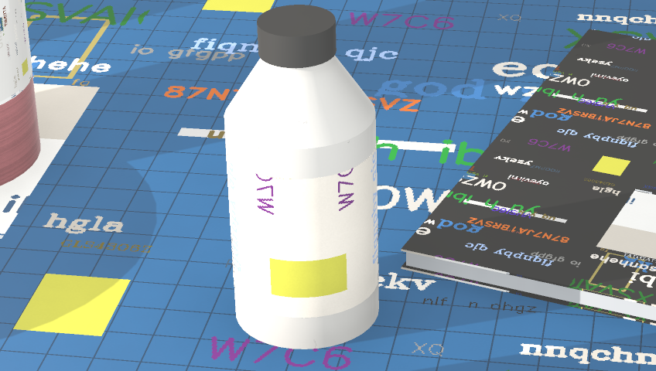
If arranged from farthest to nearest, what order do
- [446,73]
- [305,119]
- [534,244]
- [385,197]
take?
[446,73], [385,197], [534,244], [305,119]

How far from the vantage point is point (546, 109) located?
928 millimetres

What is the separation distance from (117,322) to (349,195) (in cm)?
11.8

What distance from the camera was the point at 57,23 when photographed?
3.472 feet

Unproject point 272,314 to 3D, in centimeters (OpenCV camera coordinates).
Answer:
(-2.2, 5.1, 76.5)

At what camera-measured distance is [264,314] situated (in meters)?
0.768

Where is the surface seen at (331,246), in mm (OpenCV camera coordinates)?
(1, 24, 749)

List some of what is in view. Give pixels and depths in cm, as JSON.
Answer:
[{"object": "bottle", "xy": [302, 188], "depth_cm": 73.4}]

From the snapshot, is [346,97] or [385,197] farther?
[385,197]

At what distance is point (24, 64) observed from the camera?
89.2cm

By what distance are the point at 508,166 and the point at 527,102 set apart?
0.219ft

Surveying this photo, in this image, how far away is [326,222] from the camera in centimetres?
74.3

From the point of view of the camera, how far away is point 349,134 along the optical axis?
0.732 metres

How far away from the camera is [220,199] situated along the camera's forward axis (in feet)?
2.887

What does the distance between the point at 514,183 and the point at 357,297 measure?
129 mm

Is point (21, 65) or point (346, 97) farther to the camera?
point (21, 65)

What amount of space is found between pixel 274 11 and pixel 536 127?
8.37 inches

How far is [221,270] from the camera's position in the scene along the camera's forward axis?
2.705ft
